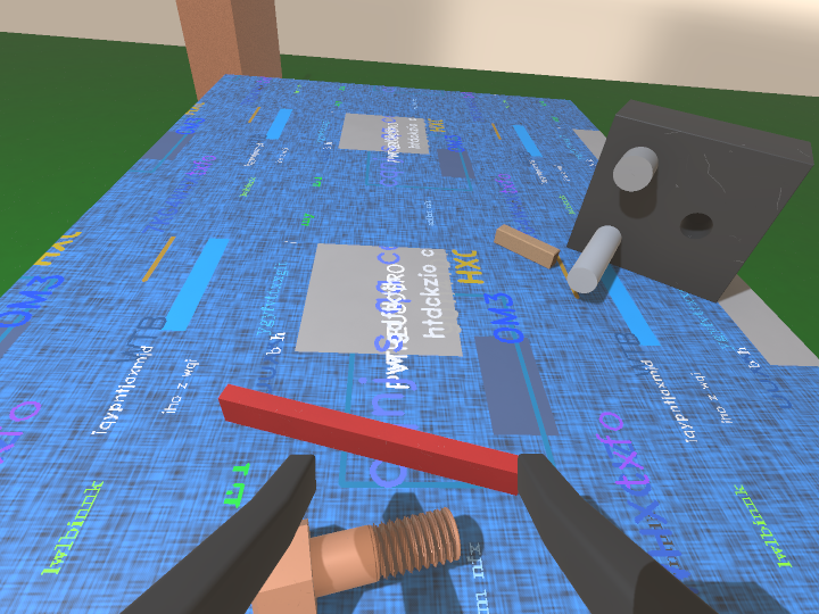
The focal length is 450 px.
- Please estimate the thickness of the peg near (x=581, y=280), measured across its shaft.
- around 0.8 in
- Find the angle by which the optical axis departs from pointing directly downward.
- around 49°
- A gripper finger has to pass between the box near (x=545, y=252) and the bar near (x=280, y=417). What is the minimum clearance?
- around 7.1 in
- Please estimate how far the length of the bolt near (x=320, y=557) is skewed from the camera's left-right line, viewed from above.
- around 15°
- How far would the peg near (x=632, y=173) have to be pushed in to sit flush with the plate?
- around 0.8 in
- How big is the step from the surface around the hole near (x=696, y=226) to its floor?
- around 1.1 in
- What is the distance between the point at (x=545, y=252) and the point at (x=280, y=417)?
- around 9.0 in
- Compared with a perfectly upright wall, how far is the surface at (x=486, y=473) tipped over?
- around 0°
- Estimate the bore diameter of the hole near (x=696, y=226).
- around 0.8 in
